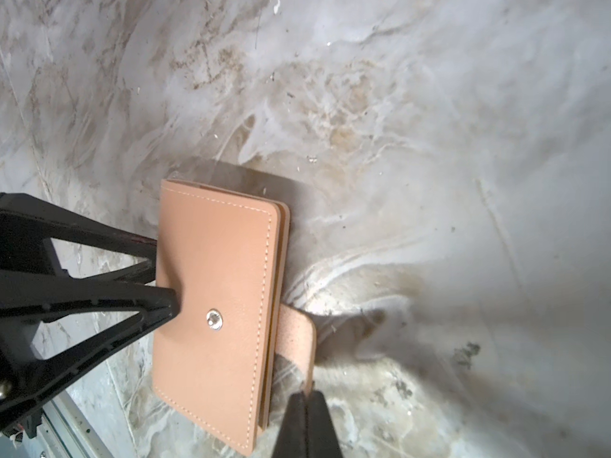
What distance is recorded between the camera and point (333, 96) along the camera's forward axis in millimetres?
118

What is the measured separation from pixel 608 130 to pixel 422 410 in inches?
3.66

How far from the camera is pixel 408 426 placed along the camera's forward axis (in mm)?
111

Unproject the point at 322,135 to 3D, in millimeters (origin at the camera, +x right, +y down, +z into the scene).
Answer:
(7, -34, 121)

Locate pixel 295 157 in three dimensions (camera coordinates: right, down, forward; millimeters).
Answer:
(-4, -27, 129)

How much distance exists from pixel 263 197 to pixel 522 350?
106 mm

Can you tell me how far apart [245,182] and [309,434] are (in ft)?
0.33

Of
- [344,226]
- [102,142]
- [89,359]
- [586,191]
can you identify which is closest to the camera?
[586,191]

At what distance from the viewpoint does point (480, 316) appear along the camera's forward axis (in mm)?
95

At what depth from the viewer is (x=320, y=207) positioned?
124 mm

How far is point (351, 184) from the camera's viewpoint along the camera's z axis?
11.6 centimetres

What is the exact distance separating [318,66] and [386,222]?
6.1 cm

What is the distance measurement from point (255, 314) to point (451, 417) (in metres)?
0.08

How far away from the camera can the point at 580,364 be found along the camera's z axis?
0.08 metres

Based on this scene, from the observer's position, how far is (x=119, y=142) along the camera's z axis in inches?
8.27

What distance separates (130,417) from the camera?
0.761 feet

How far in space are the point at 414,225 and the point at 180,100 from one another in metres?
0.14

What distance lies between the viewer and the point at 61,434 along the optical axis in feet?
1.05

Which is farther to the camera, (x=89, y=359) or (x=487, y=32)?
(x=89, y=359)

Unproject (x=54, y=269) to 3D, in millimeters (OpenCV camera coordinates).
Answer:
(-129, 20, 164)

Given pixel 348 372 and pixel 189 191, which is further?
pixel 189 191

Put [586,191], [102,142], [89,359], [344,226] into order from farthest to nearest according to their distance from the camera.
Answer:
[102,142]
[89,359]
[344,226]
[586,191]
